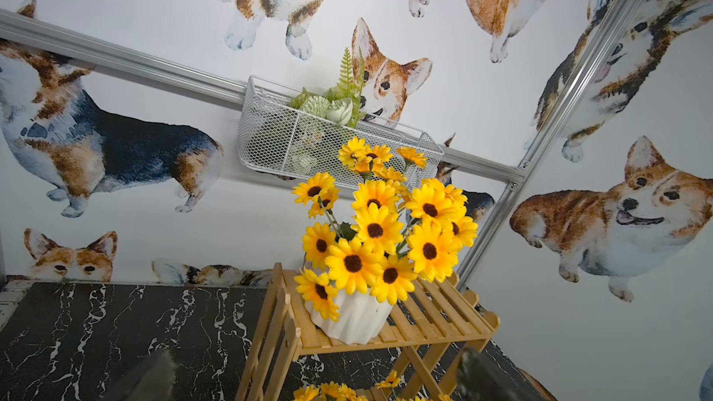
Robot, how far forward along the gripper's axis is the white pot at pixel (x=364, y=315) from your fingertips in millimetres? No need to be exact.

133 mm

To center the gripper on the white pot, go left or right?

Right

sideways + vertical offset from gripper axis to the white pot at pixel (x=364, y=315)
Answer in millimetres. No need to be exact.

45 mm to the right, 123 mm down

